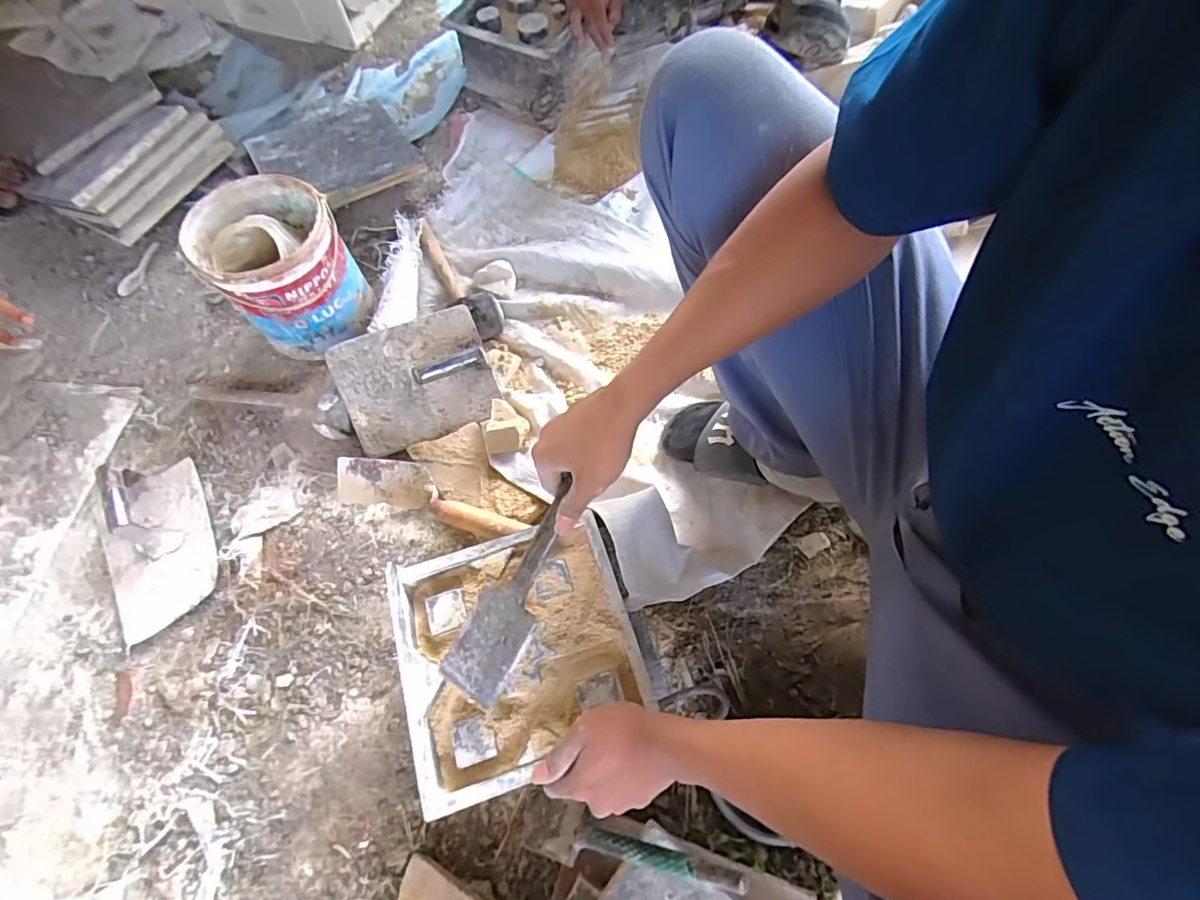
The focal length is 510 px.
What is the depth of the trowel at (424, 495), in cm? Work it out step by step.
Opposite edges: (337, 476), (529, 526)
True span ≈ 26.4 cm
Apparent span = √((529 - 337)² + (526 - 476)²) = 198 px
Distance = focal length × true span / apparent span = 510 × 26.4 / 198 = 68.0 cm
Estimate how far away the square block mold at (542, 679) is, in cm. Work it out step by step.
Opposite edges: (464, 548), (525, 785)
True span ≈ 24.7 cm
Apparent span = √((525 - 464)² + (785 - 548)²) = 245 px
Distance = focal length × true span / apparent span = 510 × 24.7 / 245 = 51.4 cm
